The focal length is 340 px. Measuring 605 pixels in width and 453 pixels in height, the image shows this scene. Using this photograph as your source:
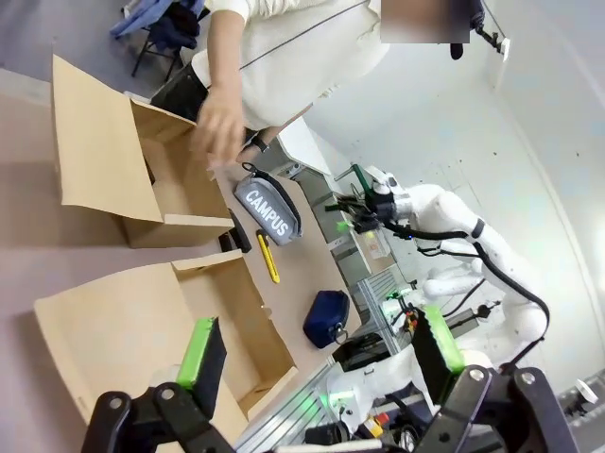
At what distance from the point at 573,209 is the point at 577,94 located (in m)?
1.141

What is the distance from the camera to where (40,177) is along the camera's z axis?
381mm

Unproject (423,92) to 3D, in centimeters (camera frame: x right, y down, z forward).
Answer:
(125.9, -143.6, 320.0)

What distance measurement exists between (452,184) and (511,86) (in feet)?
3.996

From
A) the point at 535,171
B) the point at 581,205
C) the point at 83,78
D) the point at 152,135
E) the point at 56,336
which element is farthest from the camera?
the point at 535,171

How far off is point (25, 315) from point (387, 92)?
3.336 metres

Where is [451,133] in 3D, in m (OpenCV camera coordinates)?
(1.563, -1.028, 3.265)

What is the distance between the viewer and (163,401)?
8.5cm

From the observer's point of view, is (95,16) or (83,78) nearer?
(83,78)

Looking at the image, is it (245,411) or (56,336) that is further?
(245,411)

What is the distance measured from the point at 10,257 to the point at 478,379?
45.6cm

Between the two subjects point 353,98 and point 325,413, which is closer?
point 325,413

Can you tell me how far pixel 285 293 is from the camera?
0.851 meters

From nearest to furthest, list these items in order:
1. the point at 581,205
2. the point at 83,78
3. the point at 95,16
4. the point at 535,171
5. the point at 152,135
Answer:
the point at 83,78
the point at 152,135
the point at 95,16
the point at 581,205
the point at 535,171

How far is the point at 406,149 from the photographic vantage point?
3484mm

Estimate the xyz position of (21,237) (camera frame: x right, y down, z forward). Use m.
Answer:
(-0.350, 0.007, 0.325)

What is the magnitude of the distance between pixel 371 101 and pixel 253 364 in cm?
305.7

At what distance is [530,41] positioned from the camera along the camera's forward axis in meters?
2.112

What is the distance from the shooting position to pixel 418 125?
3.439 m

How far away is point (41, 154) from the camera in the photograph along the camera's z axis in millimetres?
393

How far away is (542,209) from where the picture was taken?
9.020ft

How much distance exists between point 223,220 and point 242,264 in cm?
8.7

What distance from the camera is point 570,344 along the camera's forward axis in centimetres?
244.7
